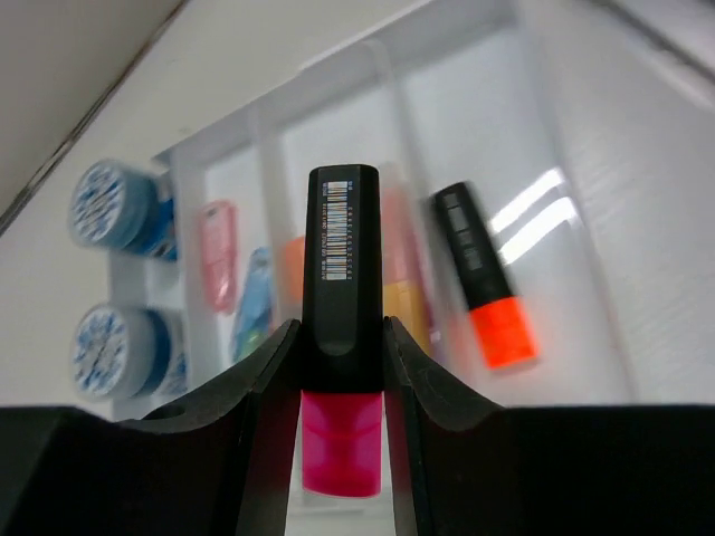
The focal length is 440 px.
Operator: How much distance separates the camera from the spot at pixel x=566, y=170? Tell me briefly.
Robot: The camera is separated from the spot at pixel x=566, y=170 by 23.6 centimeters.
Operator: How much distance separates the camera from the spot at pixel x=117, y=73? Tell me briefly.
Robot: The camera is separated from the spot at pixel x=117, y=73 by 47.4 centimeters.
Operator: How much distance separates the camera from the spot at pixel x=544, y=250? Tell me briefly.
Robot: The camera is separated from the spot at pixel x=544, y=250 by 23.5 centimeters.
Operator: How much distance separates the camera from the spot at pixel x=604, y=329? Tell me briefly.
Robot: The camera is separated from the spot at pixel x=604, y=329 by 21.6 centimeters.
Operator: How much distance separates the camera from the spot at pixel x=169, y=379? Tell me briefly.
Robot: The camera is separated from the spot at pixel x=169, y=379 by 30.2 centimeters.
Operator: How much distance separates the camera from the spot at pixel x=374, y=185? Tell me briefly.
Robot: The camera is separated from the spot at pixel x=374, y=185 by 14.9 centimeters.
